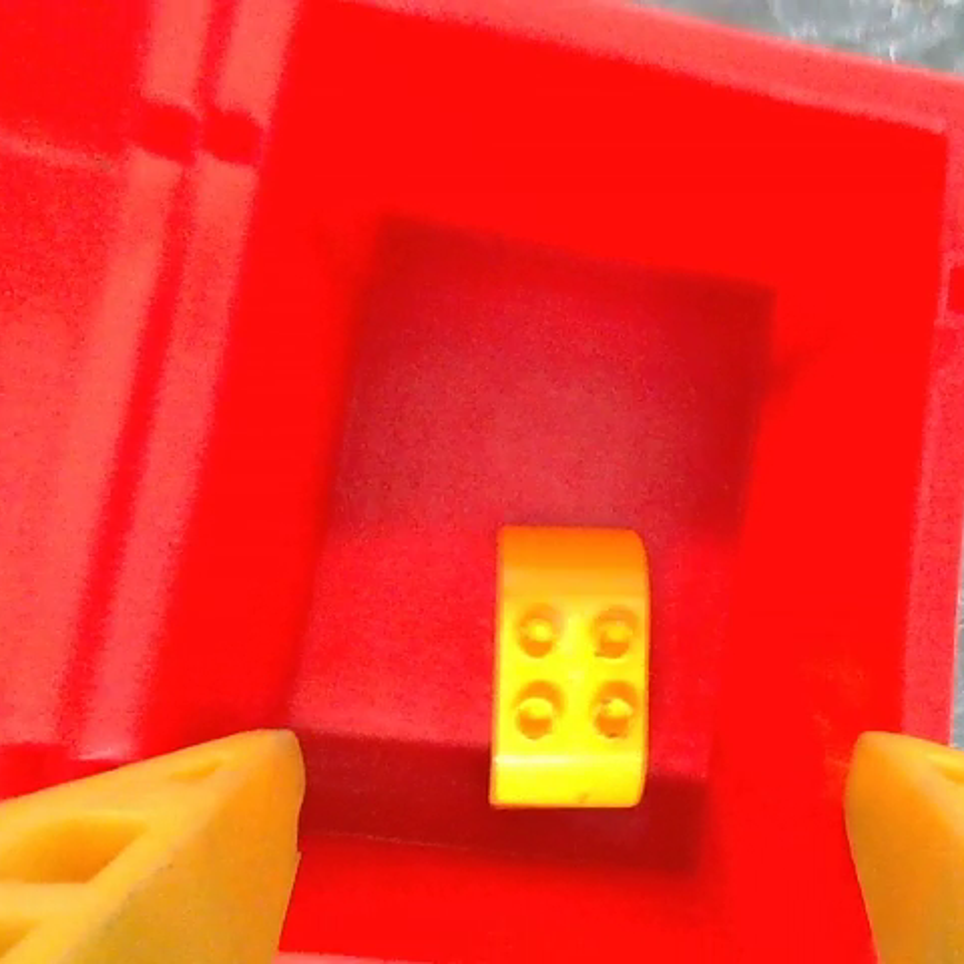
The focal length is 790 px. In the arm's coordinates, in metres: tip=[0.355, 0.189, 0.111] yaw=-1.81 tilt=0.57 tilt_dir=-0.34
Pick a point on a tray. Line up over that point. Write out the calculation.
Tray: at (940, 402)
Where the gripper would land: (555, 683)
Offset right in the picture: about 0.056 m
Offset up in the picture: about 0.049 m
Picture right, in the arm's axes = (cos(yaw), sin(yaw)) = (cos(-1.81), sin(-1.81)) = (-0.237, -0.972)
Picture up, in the arm's axes = (-sin(yaw), cos(yaw)) = (0.972, -0.237)
Move = offset right * picture right + offset up * picture up = 0.056 * (-0.237, -0.972) + 0.049 * (0.972, -0.237) = (0.034, -0.066) m
New position = tip + move = (0.355, 0.189) + (0.034, -0.066) = (0.389, 0.123) m
Distance to move = sqrt(0.034^2 + (-0.066)^2) = 0.074 m
Lined up before the move (within 0.02 m)? 0.074 >= 0.02, so no
